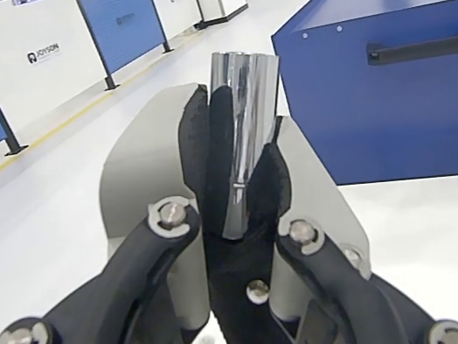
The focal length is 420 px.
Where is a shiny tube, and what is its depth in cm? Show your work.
Pixel: (245, 80)
Edge pixels: (236, 238), (245, 54)
Size in the image = √((245 - 236)² + (238 - 54)²) = 184 px
Physical size ≈ 4.9 cm
Depth = focal length × physical size / size in the image = 420 × 4.9 / 184 = 11.2 cm
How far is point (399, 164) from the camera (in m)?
0.629
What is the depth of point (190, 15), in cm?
621.1
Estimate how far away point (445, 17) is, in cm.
52.9
